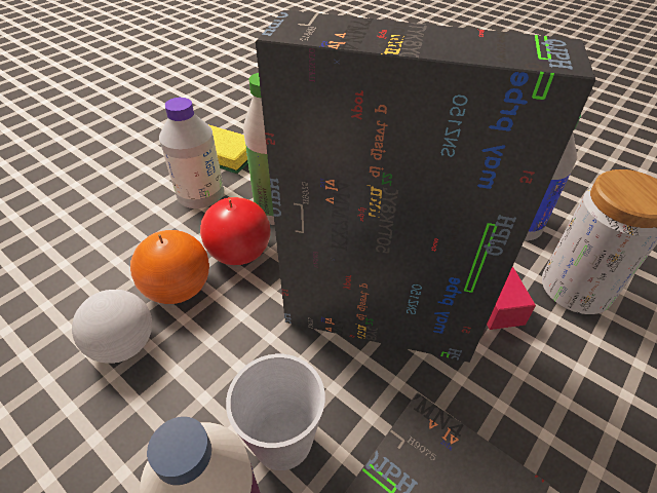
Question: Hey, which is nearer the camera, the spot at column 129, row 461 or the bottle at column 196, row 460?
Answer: the bottle at column 196, row 460

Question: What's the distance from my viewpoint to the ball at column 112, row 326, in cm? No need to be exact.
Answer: ~39 cm

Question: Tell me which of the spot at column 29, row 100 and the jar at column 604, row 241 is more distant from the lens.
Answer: the spot at column 29, row 100

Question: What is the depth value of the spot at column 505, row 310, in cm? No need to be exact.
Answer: ~44 cm

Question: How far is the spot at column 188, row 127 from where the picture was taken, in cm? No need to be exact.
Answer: ~52 cm

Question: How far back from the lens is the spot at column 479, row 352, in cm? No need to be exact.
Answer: ~44 cm

